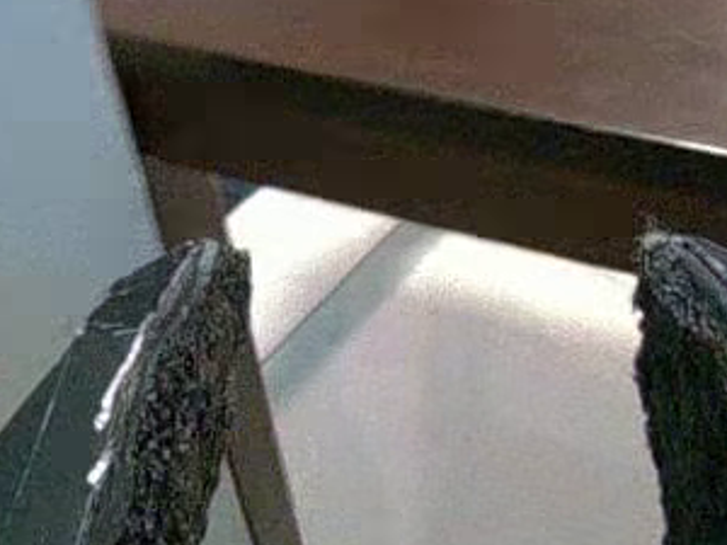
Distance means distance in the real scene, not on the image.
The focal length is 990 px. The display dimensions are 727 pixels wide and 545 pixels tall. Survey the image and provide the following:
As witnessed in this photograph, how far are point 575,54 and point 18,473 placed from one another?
0.672 ft

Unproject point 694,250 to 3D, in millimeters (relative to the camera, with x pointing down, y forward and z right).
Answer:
(-2, 104, 34)

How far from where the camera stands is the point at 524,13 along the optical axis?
263mm

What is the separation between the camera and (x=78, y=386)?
0.082 m

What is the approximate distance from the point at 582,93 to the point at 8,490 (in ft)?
0.636

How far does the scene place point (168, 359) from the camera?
0.087m

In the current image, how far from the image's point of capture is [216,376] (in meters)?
0.098

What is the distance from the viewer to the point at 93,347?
8.6 centimetres

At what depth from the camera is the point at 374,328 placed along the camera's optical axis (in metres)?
1.037

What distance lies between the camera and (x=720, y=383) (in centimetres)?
8.5

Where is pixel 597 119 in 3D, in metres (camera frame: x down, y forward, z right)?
(-0.036, 0.233, 0.055)

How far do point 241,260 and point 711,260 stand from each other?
0.165 feet

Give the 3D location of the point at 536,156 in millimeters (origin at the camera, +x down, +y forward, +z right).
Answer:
(-28, 236, 41)

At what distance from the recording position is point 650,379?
0.106 m

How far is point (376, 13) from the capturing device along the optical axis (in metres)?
0.268
